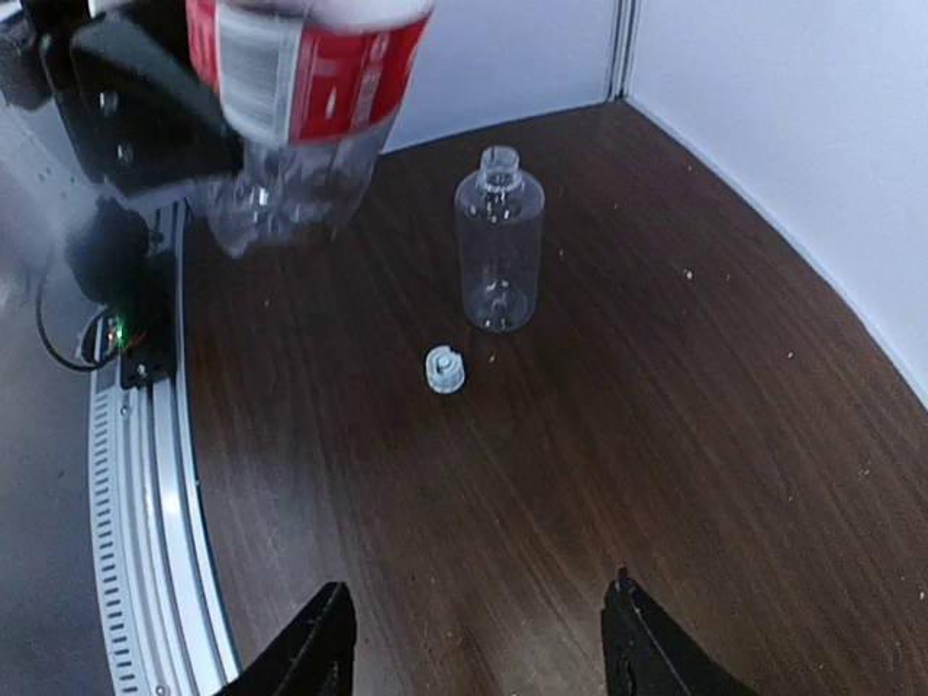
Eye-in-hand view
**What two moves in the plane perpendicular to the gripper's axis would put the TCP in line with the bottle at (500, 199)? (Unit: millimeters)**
The in-plane displacement from the gripper axis to the bottle at (500, 199) amounts to 19 millimeters to the right and 45 millimeters up.

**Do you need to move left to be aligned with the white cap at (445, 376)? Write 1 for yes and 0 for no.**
1

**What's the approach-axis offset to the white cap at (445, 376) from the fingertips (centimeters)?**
30.4 centimeters in the pointing direction.

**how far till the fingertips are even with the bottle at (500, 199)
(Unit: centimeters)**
29.5 centimeters ahead.

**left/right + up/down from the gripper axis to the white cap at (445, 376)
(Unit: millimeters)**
It's 24 millimeters to the left and 102 millimeters down.

